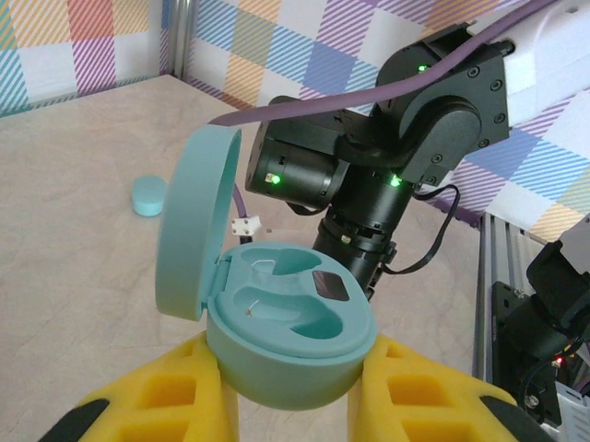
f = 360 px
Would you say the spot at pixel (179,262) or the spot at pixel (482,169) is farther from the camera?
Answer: The spot at pixel (482,169) lies farther out.
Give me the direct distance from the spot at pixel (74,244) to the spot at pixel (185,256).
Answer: Roughly 0.386m.
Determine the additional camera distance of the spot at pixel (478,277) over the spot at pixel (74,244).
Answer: It's 0.174m farther away.
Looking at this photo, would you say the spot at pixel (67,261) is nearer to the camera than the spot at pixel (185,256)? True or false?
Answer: false
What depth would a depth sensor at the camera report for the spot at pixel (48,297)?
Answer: 0.335m, roughly.
